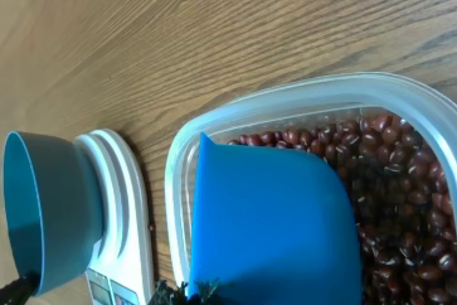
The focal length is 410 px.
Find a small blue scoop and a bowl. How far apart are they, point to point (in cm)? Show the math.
Small blue scoop: at (275, 238), depth ≈ 11.3 cm
Bowl: at (52, 193), depth ≈ 34.8 cm
Gap across the image ≈ 14.6 cm
Depth gap = 34.8 - 11.3 = 23.5 cm
Total distance = √(gap across the image² + depth gap²) = √(14.6² + 23.5²) = 27.7 cm
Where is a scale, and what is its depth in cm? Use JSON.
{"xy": [121, 269], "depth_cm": 41.8}
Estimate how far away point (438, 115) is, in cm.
11.7
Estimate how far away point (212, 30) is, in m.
0.30
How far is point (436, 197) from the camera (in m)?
0.14
